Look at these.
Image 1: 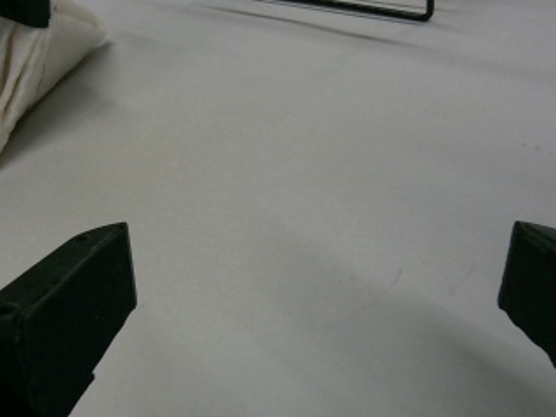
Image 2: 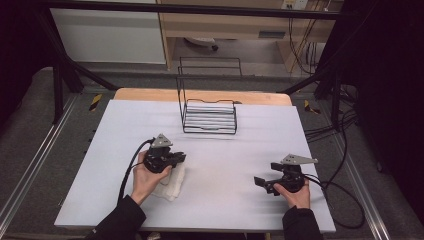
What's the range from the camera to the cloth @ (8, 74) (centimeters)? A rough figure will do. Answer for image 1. 26 cm
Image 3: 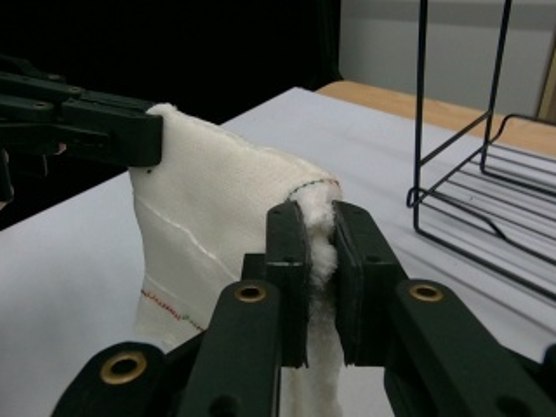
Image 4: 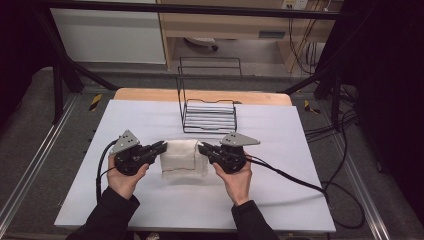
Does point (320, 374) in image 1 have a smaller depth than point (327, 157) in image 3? yes
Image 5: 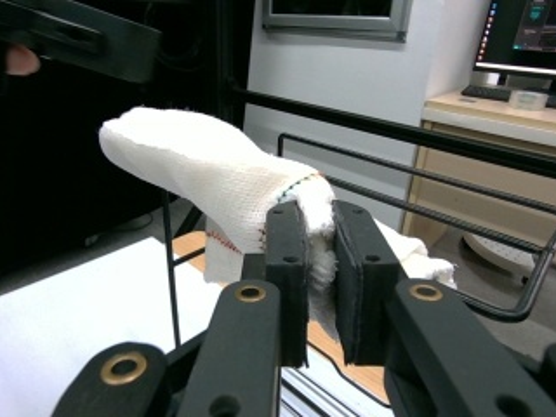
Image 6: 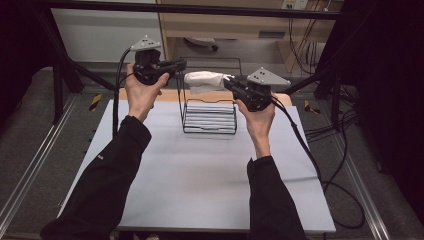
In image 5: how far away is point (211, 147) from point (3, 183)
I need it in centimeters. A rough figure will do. 149 cm
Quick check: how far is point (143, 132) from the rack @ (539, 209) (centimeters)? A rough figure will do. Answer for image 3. 31 cm
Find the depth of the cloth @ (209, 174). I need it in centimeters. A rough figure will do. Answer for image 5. 13 cm
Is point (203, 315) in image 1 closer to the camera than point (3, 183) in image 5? yes
